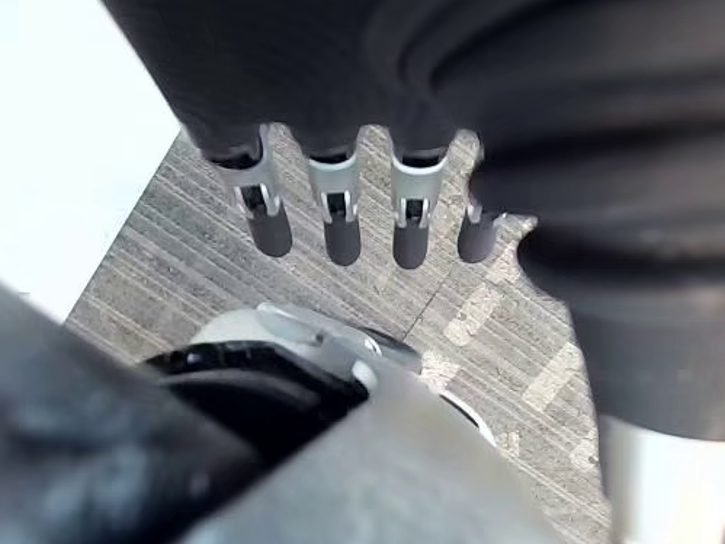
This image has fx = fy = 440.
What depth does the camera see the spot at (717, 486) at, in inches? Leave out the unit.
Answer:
2.2
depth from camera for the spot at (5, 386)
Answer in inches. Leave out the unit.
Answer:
2.3
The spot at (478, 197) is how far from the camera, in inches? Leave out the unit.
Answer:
2.6
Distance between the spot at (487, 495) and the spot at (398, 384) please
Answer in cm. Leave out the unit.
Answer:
4.3
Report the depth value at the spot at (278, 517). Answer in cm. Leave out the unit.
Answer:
6.4
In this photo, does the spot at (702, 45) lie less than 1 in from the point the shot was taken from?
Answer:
no
